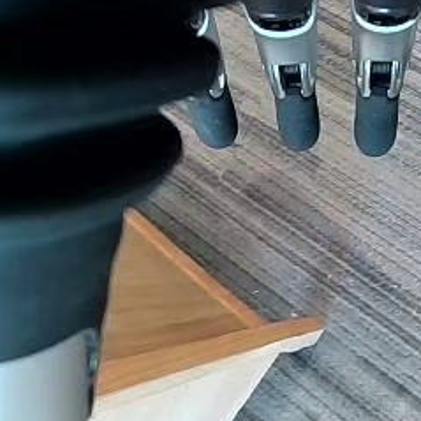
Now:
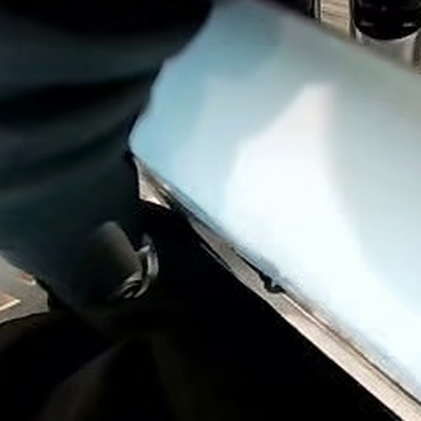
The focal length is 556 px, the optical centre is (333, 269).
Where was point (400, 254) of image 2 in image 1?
out of view
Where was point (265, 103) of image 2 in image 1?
out of view
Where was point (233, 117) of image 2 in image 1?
out of view
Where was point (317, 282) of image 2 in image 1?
out of view
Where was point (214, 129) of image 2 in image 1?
out of view
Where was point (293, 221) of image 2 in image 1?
out of view
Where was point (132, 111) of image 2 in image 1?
out of view
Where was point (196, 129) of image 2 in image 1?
out of view
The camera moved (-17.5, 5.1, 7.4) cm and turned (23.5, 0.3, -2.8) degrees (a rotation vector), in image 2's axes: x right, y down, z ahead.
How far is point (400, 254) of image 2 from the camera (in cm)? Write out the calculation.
In image 1: out of view, so can't triangulate
Depth ≈ 7.5 cm
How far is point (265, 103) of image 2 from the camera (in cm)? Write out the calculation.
In image 1: out of view, so can't triangulate
Depth ≈ 7.6 cm
